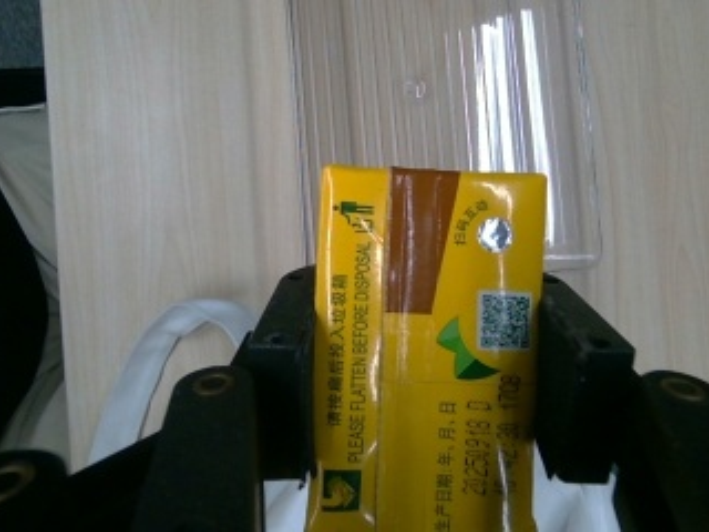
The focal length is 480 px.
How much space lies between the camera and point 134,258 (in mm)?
308

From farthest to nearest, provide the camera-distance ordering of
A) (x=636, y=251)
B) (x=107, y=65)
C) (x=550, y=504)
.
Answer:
1. (x=636, y=251)
2. (x=107, y=65)
3. (x=550, y=504)

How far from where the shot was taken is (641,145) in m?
0.333

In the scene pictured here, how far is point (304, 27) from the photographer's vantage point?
1.051 ft

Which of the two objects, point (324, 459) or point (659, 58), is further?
point (659, 58)

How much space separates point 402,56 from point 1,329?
0.348 metres

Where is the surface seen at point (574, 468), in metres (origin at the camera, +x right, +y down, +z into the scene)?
(0.030, 0.028, 0.064)

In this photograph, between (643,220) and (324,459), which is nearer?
(324,459)

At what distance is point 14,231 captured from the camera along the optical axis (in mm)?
384

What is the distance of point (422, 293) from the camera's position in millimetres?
71

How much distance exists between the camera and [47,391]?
396mm

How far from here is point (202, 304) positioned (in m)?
0.276

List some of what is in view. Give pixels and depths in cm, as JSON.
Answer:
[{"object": "yellow drink carton", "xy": [428, 342], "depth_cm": 7.1}]

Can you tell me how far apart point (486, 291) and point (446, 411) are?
0.019m

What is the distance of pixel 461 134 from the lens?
12.75 inches

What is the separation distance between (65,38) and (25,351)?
23.3 centimetres

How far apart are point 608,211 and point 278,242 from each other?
0.228 meters

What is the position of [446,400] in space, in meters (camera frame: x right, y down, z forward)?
(0.014, 0.020, 0.070)
